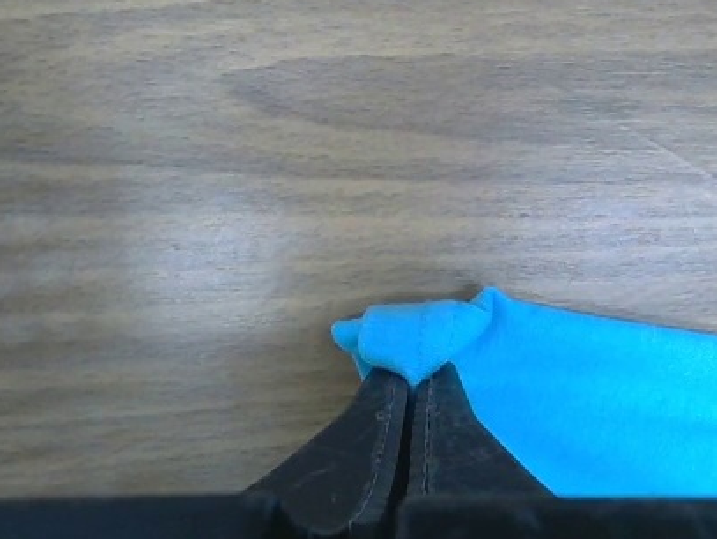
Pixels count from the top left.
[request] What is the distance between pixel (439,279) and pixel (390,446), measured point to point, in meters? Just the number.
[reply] 0.064
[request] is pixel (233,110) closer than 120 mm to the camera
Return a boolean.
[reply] false
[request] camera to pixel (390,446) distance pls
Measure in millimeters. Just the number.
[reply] 93
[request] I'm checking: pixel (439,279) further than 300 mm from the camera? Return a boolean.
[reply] false
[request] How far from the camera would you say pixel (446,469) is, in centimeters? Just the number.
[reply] 8.4
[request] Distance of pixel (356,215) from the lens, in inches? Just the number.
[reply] 5.9
